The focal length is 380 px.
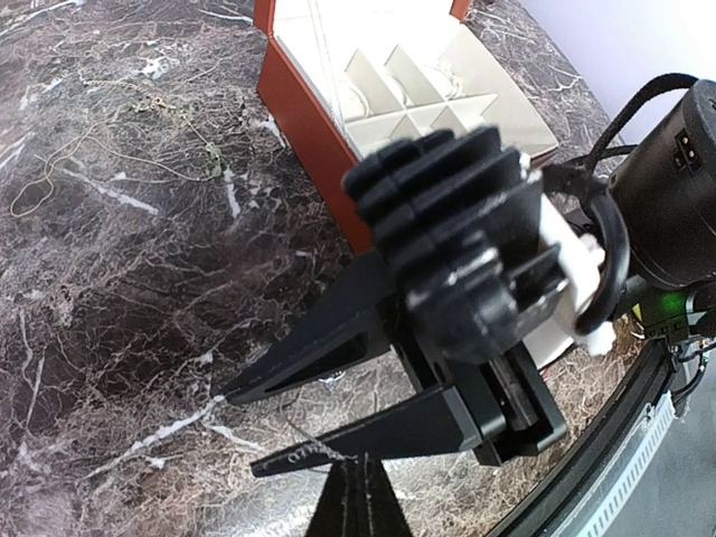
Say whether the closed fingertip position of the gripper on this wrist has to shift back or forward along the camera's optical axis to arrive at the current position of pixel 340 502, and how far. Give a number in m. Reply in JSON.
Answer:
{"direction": "back", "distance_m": 0.022}

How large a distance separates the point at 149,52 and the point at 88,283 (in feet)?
0.689

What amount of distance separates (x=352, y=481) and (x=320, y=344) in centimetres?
5.4

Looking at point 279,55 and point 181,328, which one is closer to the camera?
point 181,328

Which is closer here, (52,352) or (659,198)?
(659,198)

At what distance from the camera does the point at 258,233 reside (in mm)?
254

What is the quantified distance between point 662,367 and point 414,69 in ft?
1.605

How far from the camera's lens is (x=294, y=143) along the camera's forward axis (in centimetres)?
27.7

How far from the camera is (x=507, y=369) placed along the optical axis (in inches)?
4.57

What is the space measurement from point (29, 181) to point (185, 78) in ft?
0.490

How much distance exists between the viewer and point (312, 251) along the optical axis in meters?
0.264

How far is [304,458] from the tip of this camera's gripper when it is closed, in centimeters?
3.4

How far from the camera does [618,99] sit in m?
0.585

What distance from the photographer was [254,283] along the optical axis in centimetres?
24.2

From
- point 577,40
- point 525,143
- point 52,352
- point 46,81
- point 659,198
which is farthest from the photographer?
point 577,40

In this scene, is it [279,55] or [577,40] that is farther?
[577,40]

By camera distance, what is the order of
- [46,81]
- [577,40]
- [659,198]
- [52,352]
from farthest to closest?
[577,40]
[46,81]
[52,352]
[659,198]

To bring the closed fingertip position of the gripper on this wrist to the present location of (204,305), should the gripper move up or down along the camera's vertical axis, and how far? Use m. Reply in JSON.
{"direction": "up", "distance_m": 0.032}

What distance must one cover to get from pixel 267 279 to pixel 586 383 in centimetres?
31.9

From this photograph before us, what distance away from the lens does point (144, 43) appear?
0.882 ft

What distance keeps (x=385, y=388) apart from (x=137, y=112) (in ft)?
0.901

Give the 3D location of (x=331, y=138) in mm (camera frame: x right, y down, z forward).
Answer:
(-11, -84, 237)

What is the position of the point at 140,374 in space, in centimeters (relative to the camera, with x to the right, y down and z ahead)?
(-12.3, 6.2, 19.9)

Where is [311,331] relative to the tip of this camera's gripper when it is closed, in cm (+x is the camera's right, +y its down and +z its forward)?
(-1.5, -3.3, 3.5)

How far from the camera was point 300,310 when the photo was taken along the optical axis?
0.248 m

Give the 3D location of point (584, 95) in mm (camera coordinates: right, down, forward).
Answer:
(416, -307, 541)

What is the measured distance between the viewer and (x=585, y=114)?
51.1 cm
